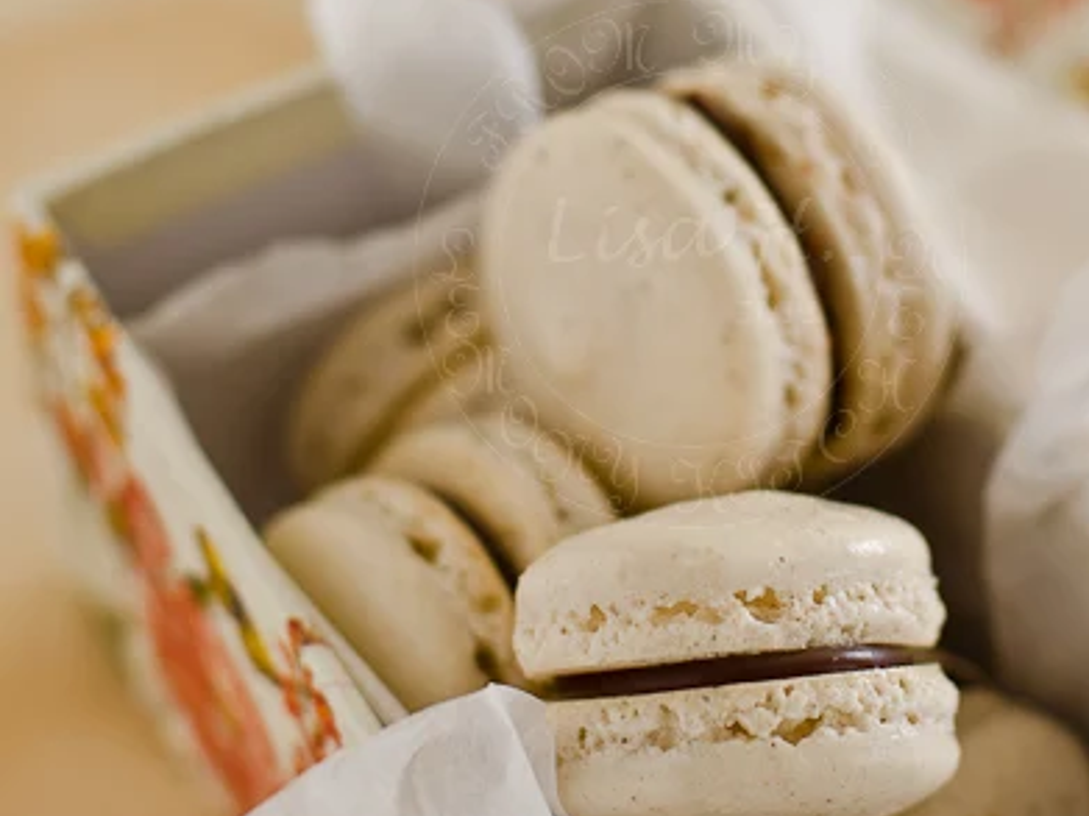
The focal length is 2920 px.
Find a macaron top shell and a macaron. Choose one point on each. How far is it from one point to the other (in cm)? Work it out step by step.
Macaron top shell: pixel (728, 583), depth ≈ 28.7 cm
Macaron: pixel (714, 282), depth ≈ 31.1 cm
Difference in the image plane ≈ 2.9 cm
Depth difference = 31.1 - 28.7 = 2.4 cm
Distance = √(difference in the image plane² + depth difference²) = √(2.9² + 2.4²) = 3.8 cm
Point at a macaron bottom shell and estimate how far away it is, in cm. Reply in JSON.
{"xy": [756, 756], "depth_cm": 28.6}
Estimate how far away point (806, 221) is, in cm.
32.1
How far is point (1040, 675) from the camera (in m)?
0.344
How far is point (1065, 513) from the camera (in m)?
0.328
